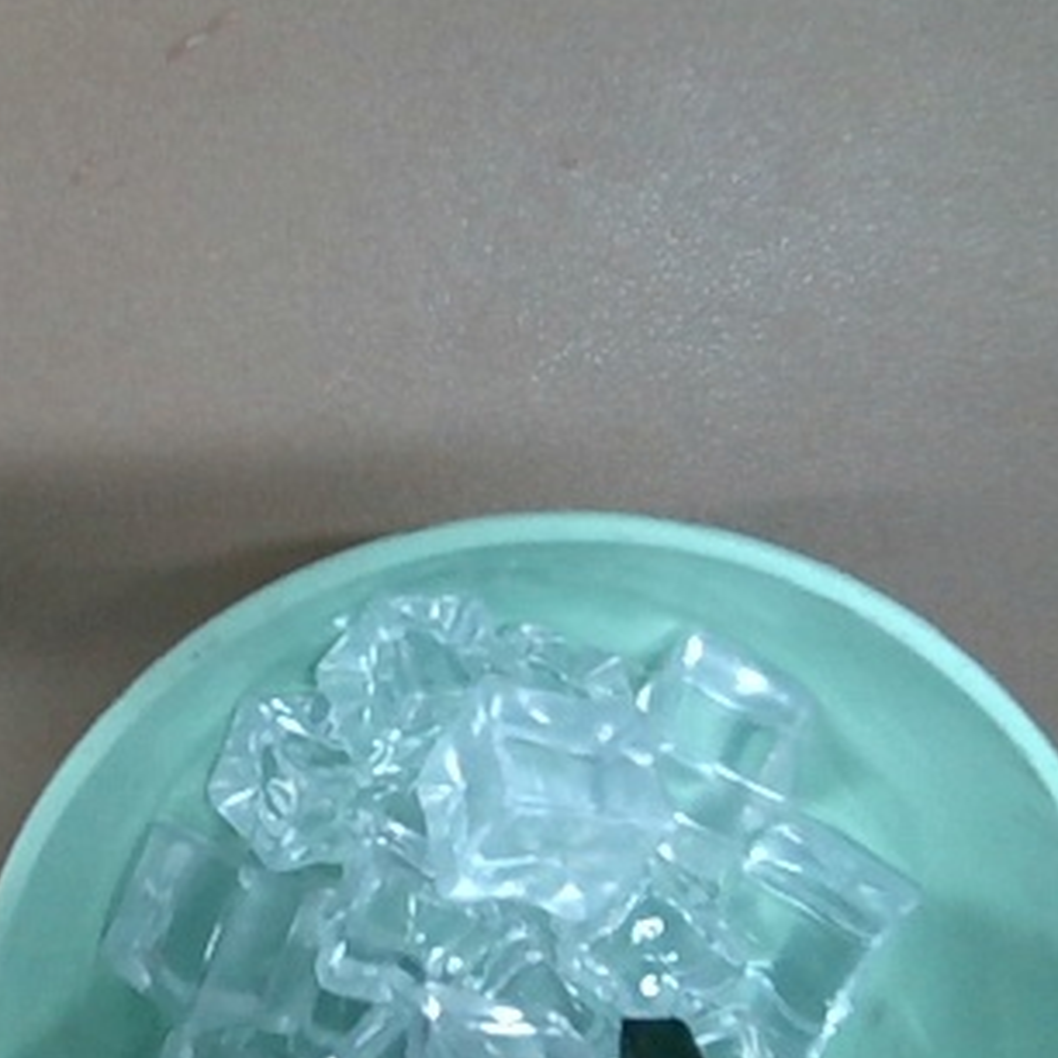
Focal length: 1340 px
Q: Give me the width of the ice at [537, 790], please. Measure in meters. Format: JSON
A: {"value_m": 0.033}
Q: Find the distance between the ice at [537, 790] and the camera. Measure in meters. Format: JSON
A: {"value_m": 0.175}
